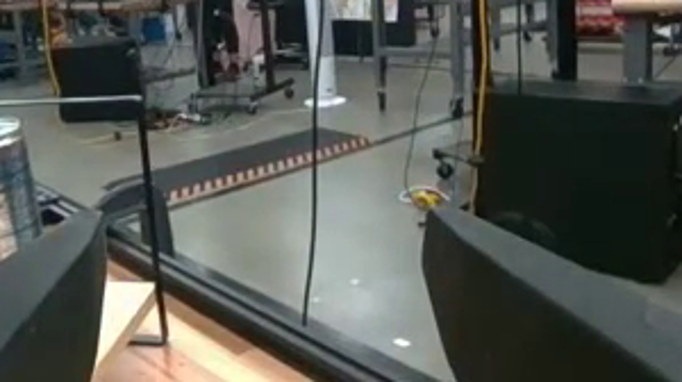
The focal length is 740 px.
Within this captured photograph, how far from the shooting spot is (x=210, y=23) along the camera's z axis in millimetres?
4969

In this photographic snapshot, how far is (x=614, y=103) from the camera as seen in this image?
228.9 centimetres

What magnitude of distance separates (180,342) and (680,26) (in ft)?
8.652

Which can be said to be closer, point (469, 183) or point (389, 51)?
point (469, 183)

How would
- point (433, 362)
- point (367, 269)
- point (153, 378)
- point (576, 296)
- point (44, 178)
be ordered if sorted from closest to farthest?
point (576, 296) → point (153, 378) → point (433, 362) → point (367, 269) → point (44, 178)

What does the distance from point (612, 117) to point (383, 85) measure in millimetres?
2739

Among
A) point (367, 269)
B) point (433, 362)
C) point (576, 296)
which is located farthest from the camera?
point (367, 269)

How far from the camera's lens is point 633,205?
2383mm

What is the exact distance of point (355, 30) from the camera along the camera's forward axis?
5.593 meters

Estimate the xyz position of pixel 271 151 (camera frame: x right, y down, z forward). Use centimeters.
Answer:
(-38.6, -21.7, 399.7)

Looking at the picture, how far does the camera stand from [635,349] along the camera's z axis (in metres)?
0.072

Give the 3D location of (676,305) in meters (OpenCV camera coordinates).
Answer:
(0.925, 0.313, 2.327)

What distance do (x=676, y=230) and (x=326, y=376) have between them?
86.36 inches

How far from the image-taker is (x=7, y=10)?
16.908 ft

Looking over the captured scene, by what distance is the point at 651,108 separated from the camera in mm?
2251

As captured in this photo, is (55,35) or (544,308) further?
(55,35)

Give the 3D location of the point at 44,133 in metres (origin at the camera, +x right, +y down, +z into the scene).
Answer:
(-1.927, -0.364, 4.535)

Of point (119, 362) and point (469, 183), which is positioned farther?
point (469, 183)

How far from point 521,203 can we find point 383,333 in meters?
0.650

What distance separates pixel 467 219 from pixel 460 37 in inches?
172.64

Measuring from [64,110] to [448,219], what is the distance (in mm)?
5165

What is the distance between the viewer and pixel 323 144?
13.534 ft

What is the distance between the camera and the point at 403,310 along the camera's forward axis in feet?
7.738
